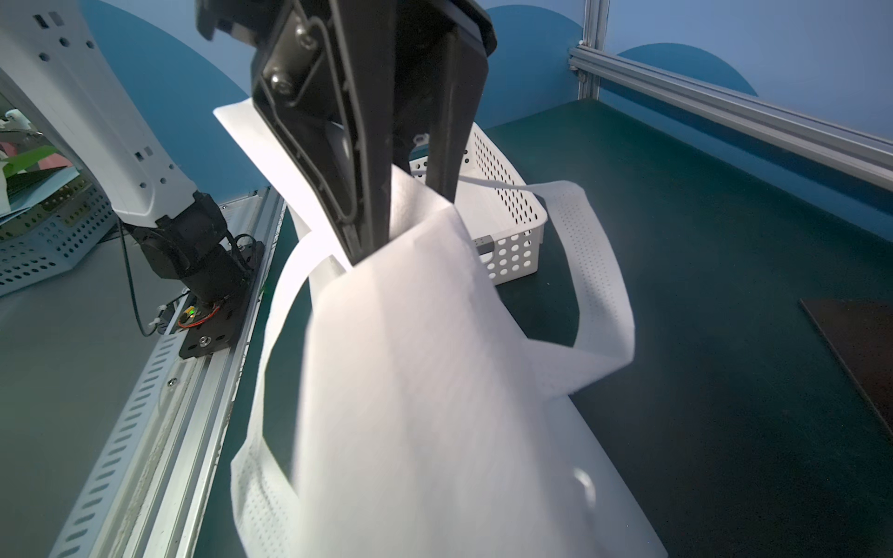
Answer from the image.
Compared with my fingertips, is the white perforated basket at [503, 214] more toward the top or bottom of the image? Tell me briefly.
The white perforated basket at [503, 214] is closer to the top edge than the fingertips.
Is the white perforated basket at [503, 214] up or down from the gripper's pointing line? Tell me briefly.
It's down in the gripper's frame.
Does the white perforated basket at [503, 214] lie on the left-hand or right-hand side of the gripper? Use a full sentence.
To bring the tool in line with the white perforated basket at [503, 214], nudge it right.
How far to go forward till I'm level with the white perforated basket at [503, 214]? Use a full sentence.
Moving straight along its axis, the tool tip reaches the level of the white perforated basket at [503, 214] after 15.4 in.
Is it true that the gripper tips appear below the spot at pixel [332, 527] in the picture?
No.
